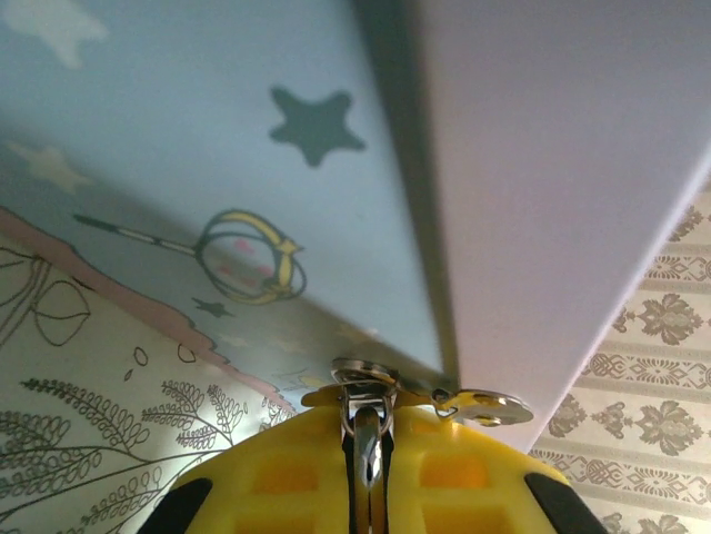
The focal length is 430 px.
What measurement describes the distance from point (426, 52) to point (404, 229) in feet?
0.062

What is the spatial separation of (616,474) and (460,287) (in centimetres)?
66.5

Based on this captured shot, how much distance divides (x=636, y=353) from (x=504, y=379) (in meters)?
0.625

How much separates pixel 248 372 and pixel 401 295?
6.0cm

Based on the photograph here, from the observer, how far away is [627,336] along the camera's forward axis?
58.8 centimetres

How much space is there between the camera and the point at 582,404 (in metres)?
0.589

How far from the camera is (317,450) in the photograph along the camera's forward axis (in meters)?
0.072

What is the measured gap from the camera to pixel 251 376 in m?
0.108

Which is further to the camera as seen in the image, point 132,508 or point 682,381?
point 682,381

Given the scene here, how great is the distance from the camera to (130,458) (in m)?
0.081

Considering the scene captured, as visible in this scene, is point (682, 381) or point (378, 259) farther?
point (682, 381)

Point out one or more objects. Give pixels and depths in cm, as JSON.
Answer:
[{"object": "small silvery key", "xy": [489, 406], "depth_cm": 7.7}]

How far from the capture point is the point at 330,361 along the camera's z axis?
82 mm

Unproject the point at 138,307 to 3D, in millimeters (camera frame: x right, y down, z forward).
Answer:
(-39, 7, 76)

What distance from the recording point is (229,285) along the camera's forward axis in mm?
63

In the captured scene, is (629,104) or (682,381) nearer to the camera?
(629,104)

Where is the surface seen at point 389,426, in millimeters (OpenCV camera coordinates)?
(5, 28, 77)

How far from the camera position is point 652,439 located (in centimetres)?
56.1
